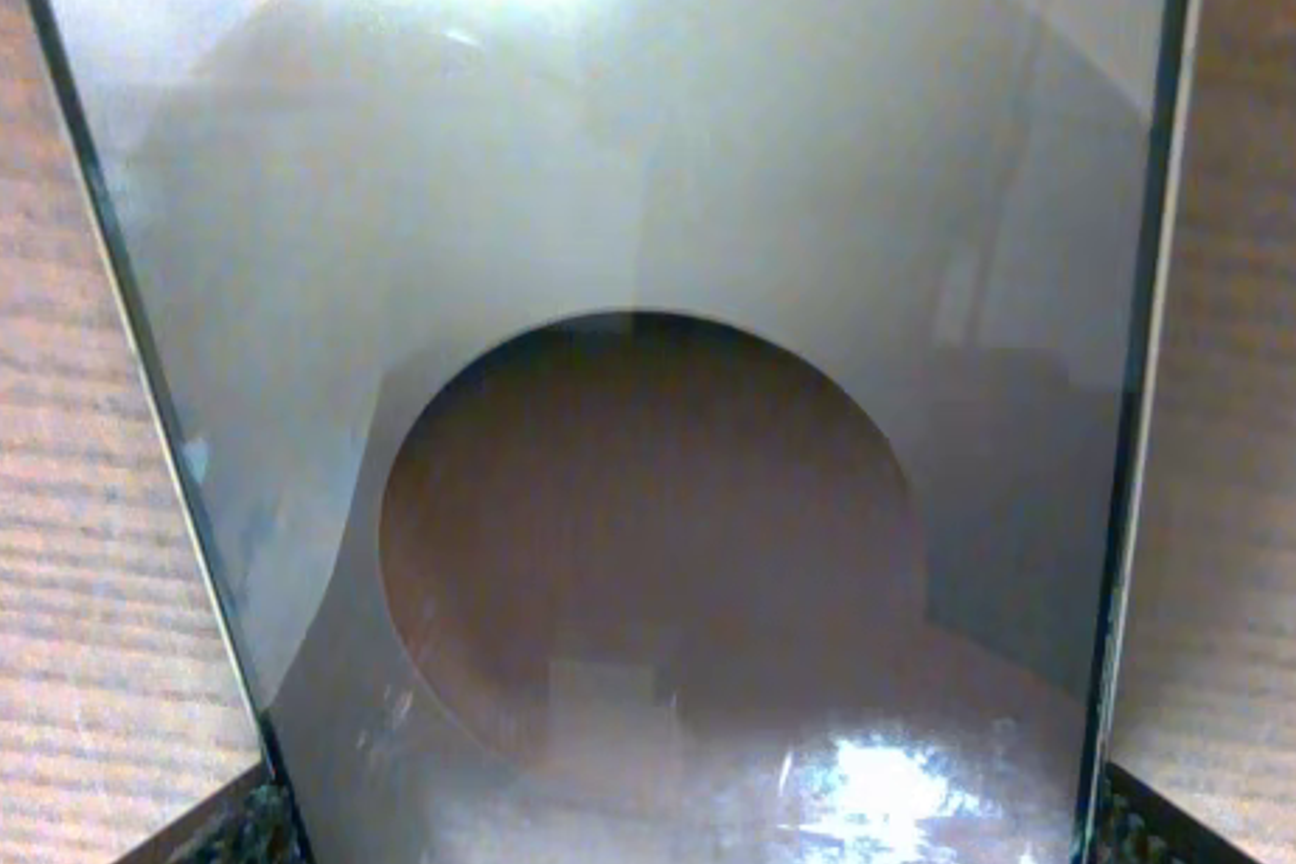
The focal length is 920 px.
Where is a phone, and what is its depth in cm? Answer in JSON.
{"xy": [643, 281], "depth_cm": 7.2}
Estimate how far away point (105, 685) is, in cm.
9.3
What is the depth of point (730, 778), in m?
0.086
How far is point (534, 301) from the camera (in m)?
0.073
